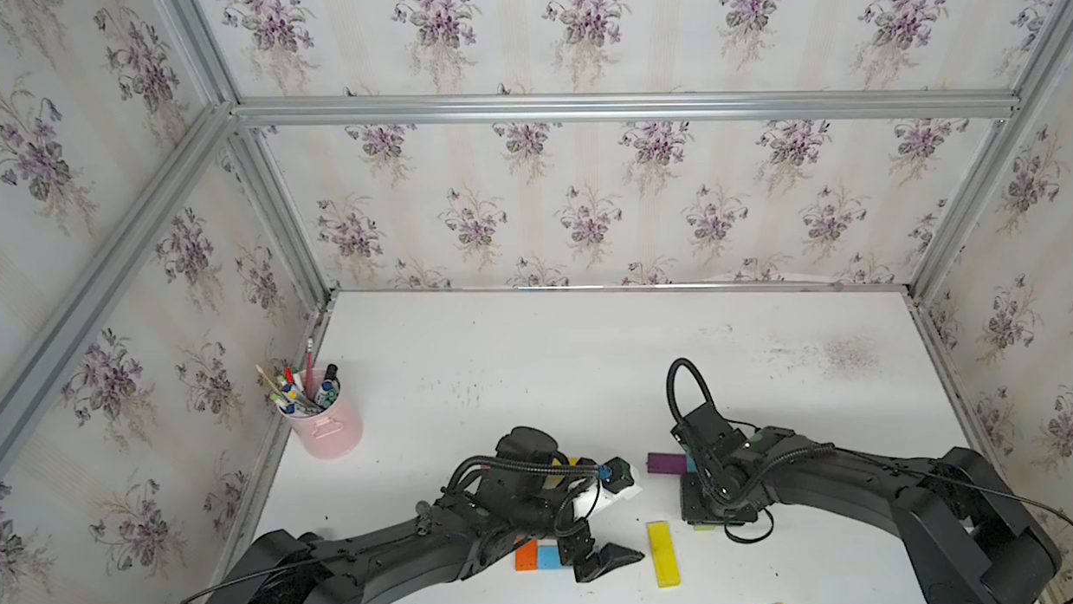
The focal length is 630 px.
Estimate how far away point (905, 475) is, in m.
0.531
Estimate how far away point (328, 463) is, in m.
0.995
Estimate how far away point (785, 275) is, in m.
1.286
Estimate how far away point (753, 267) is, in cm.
127.7
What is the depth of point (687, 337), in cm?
117.0
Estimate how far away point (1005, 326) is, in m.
1.054
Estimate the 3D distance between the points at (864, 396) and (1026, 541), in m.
0.617
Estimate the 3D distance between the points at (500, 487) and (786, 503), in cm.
30.4
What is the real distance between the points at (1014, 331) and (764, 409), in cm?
42.0
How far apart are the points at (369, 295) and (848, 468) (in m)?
0.991
